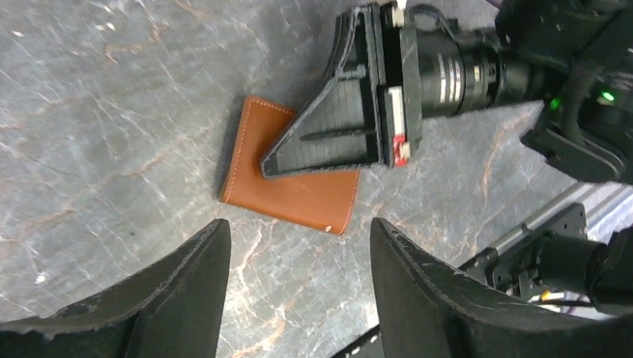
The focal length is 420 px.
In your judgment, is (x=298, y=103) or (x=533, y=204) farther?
(x=533, y=204)

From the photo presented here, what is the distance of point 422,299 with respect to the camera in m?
0.085

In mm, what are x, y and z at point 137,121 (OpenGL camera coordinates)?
(-111, 36, -254)

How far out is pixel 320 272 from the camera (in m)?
0.338

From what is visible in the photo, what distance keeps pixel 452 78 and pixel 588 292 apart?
32.0 centimetres

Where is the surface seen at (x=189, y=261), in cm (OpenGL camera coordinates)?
(-3.1, -2.0, -10.2)

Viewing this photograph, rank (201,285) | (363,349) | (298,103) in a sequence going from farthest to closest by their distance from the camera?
(363,349)
(298,103)
(201,285)

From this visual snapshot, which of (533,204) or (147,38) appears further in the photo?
(533,204)

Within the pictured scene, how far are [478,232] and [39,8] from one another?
421 mm

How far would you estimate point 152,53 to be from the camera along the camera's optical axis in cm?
25.6

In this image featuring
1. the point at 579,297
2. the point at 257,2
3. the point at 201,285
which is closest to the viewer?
the point at 201,285

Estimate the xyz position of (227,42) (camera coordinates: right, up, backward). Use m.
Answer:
(-0.061, 0.093, -0.281)

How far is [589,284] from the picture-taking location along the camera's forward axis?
43.8 centimetres

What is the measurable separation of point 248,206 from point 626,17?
0.766 feet

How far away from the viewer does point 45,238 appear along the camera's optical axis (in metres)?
0.232

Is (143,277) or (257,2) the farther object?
(257,2)

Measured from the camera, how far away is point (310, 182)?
30.0 centimetres

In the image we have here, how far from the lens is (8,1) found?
0.703ft

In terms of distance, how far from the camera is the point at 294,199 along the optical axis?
0.295 meters

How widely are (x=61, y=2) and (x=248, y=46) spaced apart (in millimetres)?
115

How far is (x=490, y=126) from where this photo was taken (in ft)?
1.455

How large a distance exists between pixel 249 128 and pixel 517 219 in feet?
1.150

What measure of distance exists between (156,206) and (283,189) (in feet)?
0.279
